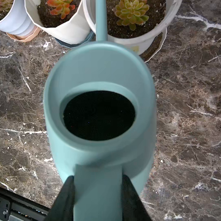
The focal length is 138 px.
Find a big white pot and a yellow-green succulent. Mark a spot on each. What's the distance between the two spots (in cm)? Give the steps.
Big white pot: at (175, 1), depth ≈ 21.6 cm
Yellow-green succulent: at (131, 11), depth ≈ 25.6 cm
Difference across the image ≈ 5.9 cm
Depth difference = 25.6 - 21.6 = 4.0 cm
Straight-line distance = √(difference across the image² + depth difference²) = √(5.9² + 4.0²) = 7.1 cm
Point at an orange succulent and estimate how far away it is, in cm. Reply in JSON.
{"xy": [61, 0], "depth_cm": 30.0}
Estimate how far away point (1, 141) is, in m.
0.462
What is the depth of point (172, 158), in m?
0.349
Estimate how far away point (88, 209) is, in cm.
6.9
